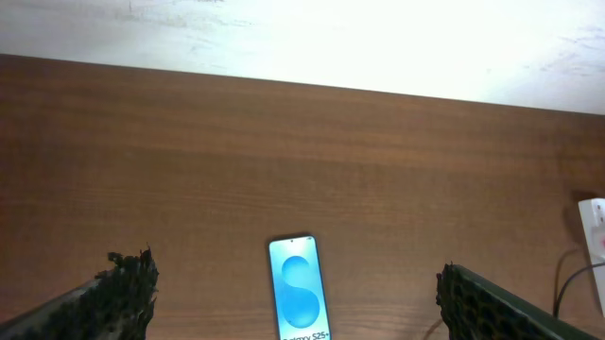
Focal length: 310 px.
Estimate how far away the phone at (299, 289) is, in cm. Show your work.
Actual span ≈ 7.4 cm
Endpoints: (274, 293), (322, 286)
Span in the image = √((322 - 274)² + (293 - 286)²) = 49 px
Depth = focal length · actual span / span in the image = 310 · 7.4 / 49 = 46.8 cm
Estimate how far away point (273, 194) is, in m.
0.503
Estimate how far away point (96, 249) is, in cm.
44.3
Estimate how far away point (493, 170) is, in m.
0.572
